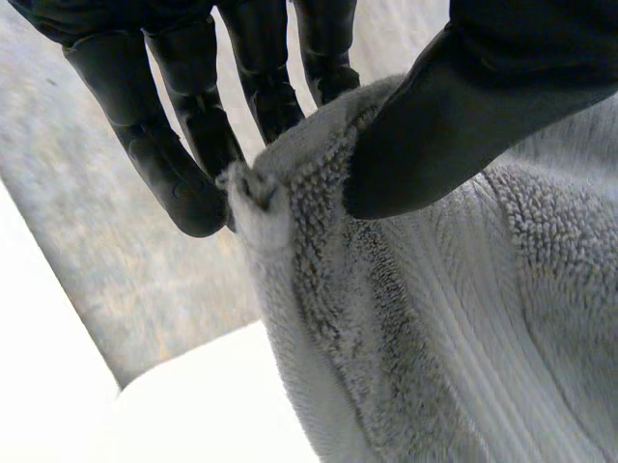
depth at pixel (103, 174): 57.9 cm
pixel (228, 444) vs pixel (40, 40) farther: Pixel (40, 40)
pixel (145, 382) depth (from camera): 60.5 cm
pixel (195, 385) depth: 53.5 cm
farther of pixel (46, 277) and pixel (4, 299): Pixel (46, 277)
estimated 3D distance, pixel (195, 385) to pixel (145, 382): 12.7 cm
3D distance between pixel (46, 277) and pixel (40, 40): 34.0 cm
